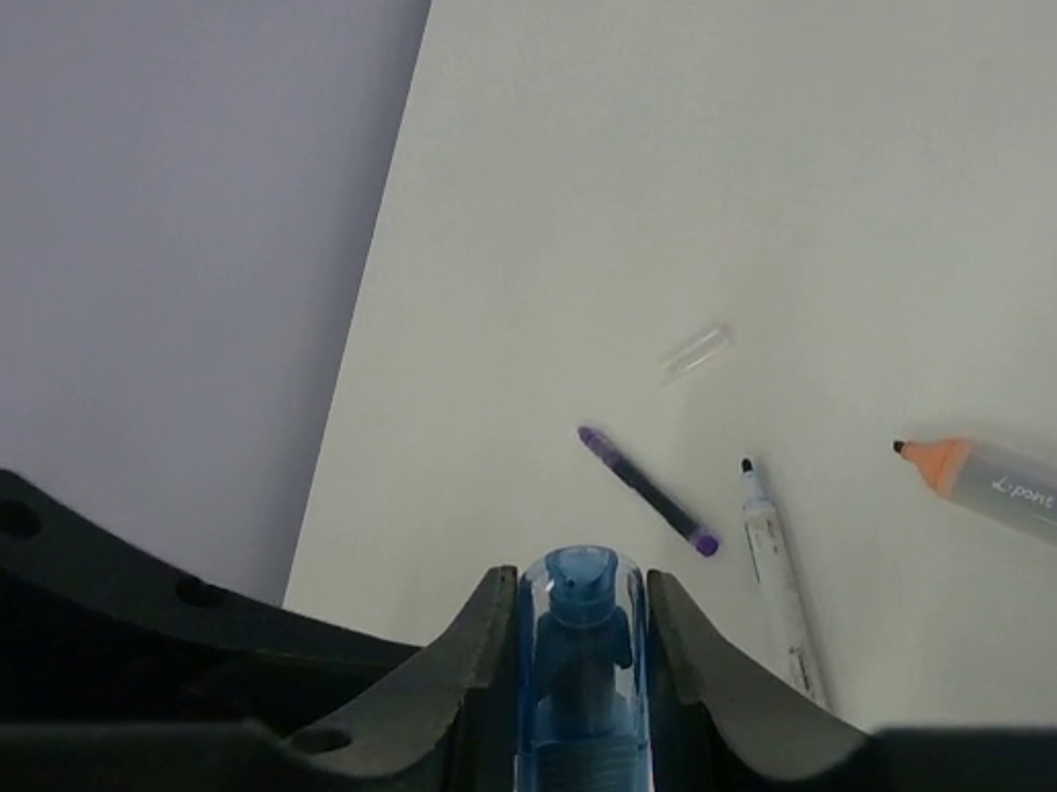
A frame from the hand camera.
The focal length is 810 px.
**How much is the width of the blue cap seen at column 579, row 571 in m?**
~0.011 m.

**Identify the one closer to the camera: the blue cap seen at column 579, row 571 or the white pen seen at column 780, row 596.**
The blue cap.

